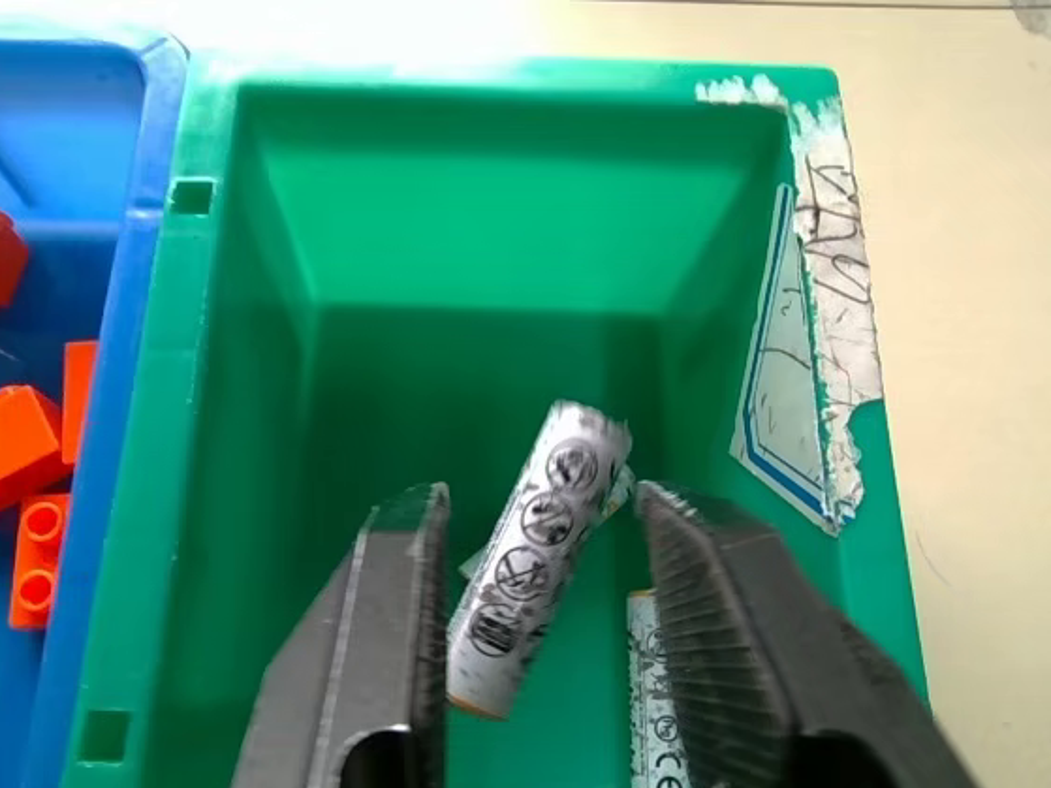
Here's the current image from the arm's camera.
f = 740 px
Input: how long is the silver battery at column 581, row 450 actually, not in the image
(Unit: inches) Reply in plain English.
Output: The maximum extent of the silver battery at column 581, row 450 is roughly 2 inches.
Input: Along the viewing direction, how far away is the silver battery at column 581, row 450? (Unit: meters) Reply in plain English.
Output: The camera is separated from the silver battery at column 581, row 450 by 0.13 meters.
